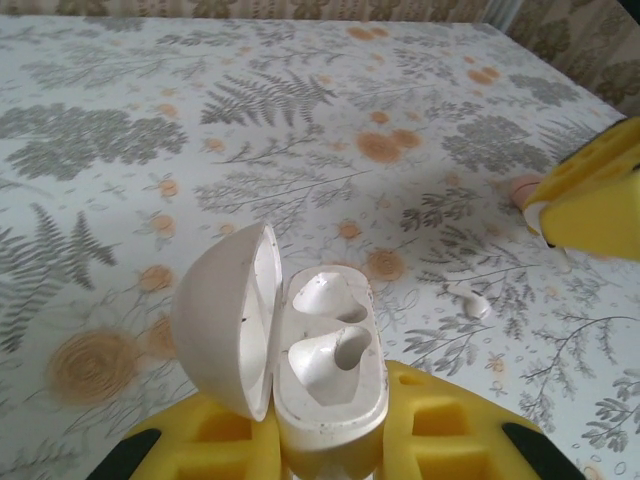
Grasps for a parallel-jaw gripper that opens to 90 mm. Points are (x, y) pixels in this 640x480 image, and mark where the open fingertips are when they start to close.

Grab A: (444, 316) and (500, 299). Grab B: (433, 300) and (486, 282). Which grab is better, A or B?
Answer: A

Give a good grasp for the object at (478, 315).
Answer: [[454, 323], [492, 295]]

